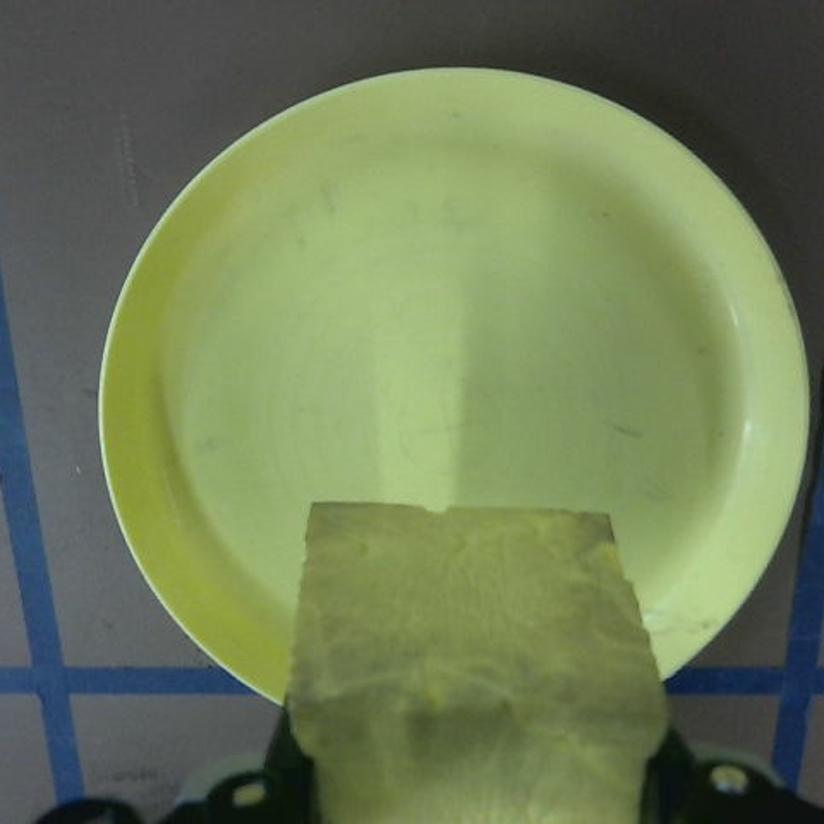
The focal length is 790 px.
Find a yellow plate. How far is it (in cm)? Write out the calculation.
Position in the image: (455, 284)
Edge pixels: (102, 401), (803, 355)
Span in the image = sqrt((803 - 102)^2 + (401 - 355)^2) = 703 px
True span ≈ 18.4 cm
Distance from the camera = focal length * true span / span in the image = 790 * 18.4 / 703 = 20.7 cm
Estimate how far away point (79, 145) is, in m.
0.21
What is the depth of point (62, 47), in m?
0.20
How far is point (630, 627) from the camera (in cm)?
14.3
